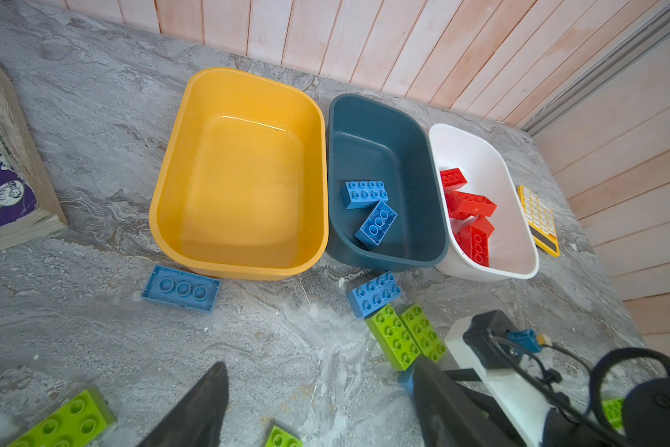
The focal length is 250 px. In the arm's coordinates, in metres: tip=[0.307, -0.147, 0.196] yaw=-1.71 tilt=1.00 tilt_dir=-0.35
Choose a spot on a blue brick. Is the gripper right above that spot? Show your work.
Blue brick: pixel (175, 287)
Going straight down, the gripper lands at: (260, 377)
Gap right in the image ≈ -0.091 m
Gap up in the image ≈ 0.073 m
Image right, in the arm's axes = (cos(yaw), sin(yaw)) = (cos(-1.71), sin(-1.71)) = (-0.139, -0.990)
Image up, in the arm's axes = (-sin(yaw), cos(yaw)) = (0.990, -0.139)
Move = gap right × image right + gap up × image up = -0.091 × (-0.139, -0.990) + 0.073 × (0.990, -0.139) = (0.085, 0.080) m
Target = tip + move = (0.307, -0.147) + (0.085, 0.080) = (0.392, -0.067) m
Distance to move = √(0.085² + 0.080²) = 0.117 m
Lined up (within 0.02 m)? 0.117 ≥ 0.02, so no
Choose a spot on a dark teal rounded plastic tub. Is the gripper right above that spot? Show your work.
Dark teal rounded plastic tub: pixel (379, 146)
Going straight down, the gripper lands at: (260, 377)
Gap right in the image ≈ 0.166 m
Gap up in the image ≈ 0.329 m
Image right, in the arm's axes = (cos(yaw), sin(yaw)) = (cos(-1.71), sin(-1.71)) = (-0.139, -0.990)
Image up, in the arm's axes = (-sin(yaw), cos(yaw)) = (0.990, -0.139)
Move = gap right × image right + gap up × image up = 0.166 × (-0.139, -0.990) + 0.329 × (0.990, -0.139) = (0.303, -0.210) m
Target = tip + move = (0.307, -0.147) + (0.303, -0.210) = (0.610, -0.357) m
Distance to move = √(0.303² + (-0.210)²) = 0.369 m
Lined up (within 0.02 m)? 0.369 ≥ 0.02, so no
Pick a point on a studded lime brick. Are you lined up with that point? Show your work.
Studded lime brick: pixel (394, 339)
Going straight down, the gripper lands at: (260, 377)
Gap right in the image ≈ 0.146 m
Gap up in the image ≈ 0.036 m
Image right, in the arm's axes = (cos(yaw), sin(yaw)) = (cos(-1.71), sin(-1.71)) = (-0.139, -0.990)
Image up, in the arm's axes = (-sin(yaw), cos(yaw)) = (0.990, -0.139)
Move = gap right × image right + gap up × image up = 0.146 × (-0.139, -0.990) + 0.036 × (0.990, -0.139) = (0.015, -0.150) m
Target = tip + move = (0.307, -0.147) + (0.015, -0.150) = (0.322, -0.297) m
Distance to move = √(0.015² + (-0.150)²) = 0.151 m
Lined up (within 0.02 m)? 0.151 ≥ 0.02, so no
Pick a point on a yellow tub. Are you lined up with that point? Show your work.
Yellow tub: pixel (240, 207)
Going straight down, the gripper lands at: (260, 377)
Gap right in the image ≈ -0.045 m
Gap up in the image ≈ 0.173 m
Image right, in the arm's axes = (cos(yaw), sin(yaw)) = (cos(-1.71), sin(-1.71)) = (-0.139, -0.990)
Image up, in the arm's axes = (-sin(yaw), cos(yaw)) = (0.990, -0.139)
Move = gap right × image right + gap up × image up = -0.045 × (-0.139, -0.990) + 0.173 × (0.990, -0.139) = (0.178, 0.021) m
Target = tip + move = (0.307, -0.147) + (0.178, 0.021) = (0.485, -0.126) m
Distance to move = √(0.178² + 0.021²) = 0.179 m
Lined up (within 0.02 m)? 0.179 ≥ 0.02, so no
